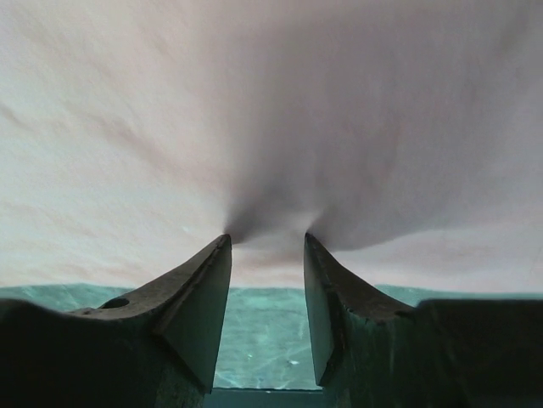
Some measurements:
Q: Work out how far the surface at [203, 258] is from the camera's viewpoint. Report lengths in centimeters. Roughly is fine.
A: Roughly 11cm.
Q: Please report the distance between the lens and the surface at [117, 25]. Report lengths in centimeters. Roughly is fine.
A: About 9cm from the camera.
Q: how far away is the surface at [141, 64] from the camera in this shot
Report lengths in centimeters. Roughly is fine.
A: About 10cm from the camera.
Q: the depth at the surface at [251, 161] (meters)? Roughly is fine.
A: 0.12m from the camera.
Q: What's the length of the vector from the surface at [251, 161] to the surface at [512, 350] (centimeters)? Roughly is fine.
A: About 10cm, straight-line.
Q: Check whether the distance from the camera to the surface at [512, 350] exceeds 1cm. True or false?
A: True.
